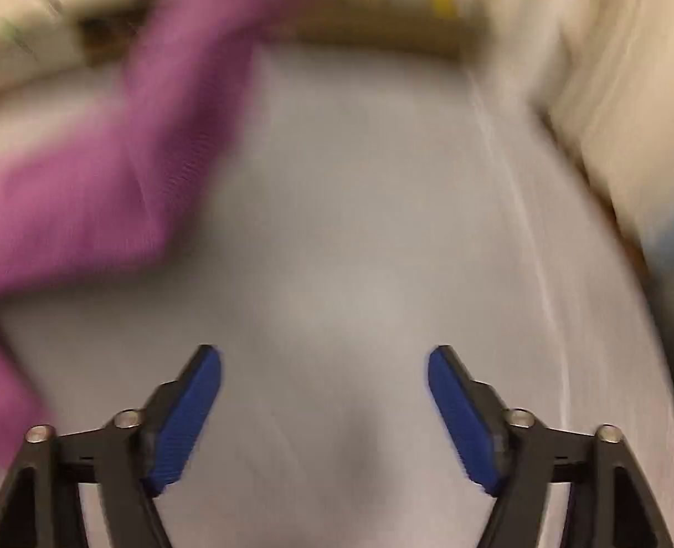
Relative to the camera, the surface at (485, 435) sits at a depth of 6.9 cm.
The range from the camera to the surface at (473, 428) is 7.6 cm.
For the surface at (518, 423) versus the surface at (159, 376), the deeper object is the surface at (159, 376).
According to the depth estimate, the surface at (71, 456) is 5.6 cm from the camera.
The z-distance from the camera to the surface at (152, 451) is 6.2 cm.
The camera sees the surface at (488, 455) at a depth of 6.5 cm.
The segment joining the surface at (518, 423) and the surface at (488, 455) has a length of 1.3 cm.
